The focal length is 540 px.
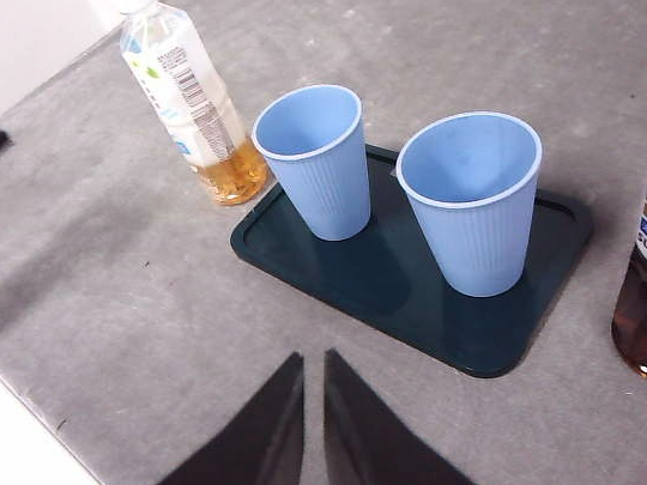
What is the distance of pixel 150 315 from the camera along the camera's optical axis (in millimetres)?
464

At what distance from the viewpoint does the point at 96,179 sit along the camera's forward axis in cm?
62.5

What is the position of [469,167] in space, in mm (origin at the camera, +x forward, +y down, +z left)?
(372, -52, -99)

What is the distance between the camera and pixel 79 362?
452 mm

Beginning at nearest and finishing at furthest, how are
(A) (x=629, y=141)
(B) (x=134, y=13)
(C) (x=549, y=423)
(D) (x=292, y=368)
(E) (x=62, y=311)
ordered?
(D) (x=292, y=368), (C) (x=549, y=423), (B) (x=134, y=13), (A) (x=629, y=141), (E) (x=62, y=311)

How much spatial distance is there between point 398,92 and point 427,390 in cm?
33.0

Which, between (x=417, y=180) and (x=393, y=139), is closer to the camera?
(x=417, y=180)

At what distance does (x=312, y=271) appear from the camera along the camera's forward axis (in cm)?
44.1

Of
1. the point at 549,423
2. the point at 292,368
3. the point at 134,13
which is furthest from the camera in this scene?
the point at 134,13

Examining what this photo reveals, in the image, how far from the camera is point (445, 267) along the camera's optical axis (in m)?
0.37

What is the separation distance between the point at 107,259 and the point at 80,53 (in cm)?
51.0

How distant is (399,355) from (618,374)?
0.13 metres

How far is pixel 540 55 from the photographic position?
53.7 cm

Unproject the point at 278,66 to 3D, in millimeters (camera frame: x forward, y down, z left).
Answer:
(670, -219, 56)

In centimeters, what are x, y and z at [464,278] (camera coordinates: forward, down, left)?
(36.7, 2.4, -9.5)

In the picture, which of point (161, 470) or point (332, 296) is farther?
point (332, 296)

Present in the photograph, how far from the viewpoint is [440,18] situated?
2.071 ft

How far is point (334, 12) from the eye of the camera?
2.350ft

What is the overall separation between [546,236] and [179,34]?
1.024 feet

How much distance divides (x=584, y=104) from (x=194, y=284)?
37.5 centimetres

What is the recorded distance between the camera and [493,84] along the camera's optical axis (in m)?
0.53

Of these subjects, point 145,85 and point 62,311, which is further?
point 62,311

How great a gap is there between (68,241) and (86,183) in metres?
0.09
